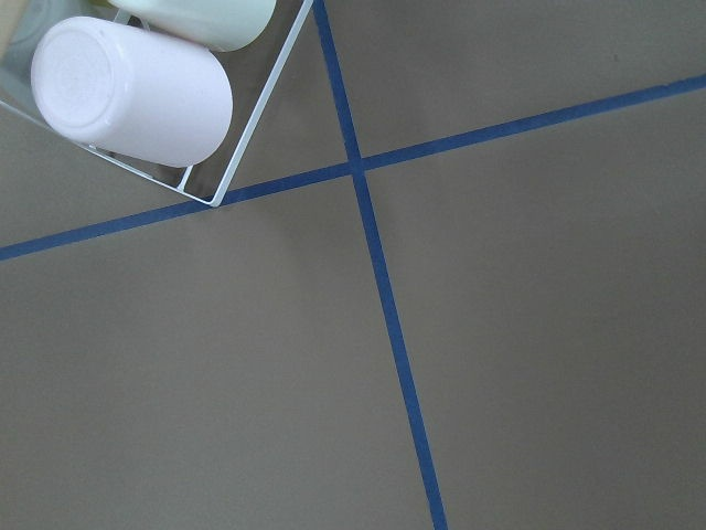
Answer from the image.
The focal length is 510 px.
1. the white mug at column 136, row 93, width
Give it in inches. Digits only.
2.4
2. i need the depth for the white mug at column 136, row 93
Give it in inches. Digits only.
9.4
